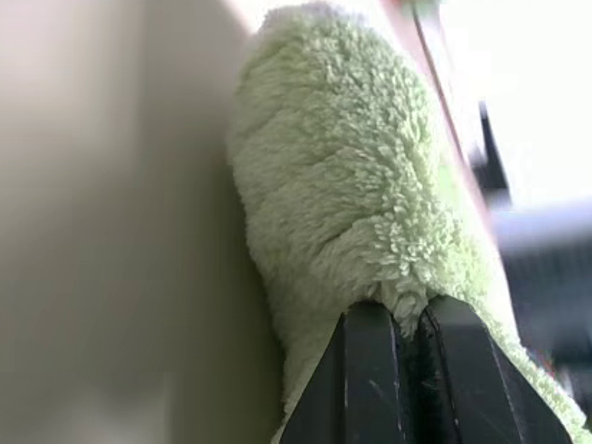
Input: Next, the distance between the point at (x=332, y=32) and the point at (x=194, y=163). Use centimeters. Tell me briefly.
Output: About 3.8 cm apart.
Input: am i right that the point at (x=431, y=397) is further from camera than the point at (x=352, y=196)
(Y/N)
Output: N
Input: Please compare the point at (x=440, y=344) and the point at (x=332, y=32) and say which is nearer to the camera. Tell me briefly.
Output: Looks like the point at (x=440, y=344).
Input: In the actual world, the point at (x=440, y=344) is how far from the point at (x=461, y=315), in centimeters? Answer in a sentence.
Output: It comes to 0.9 cm.
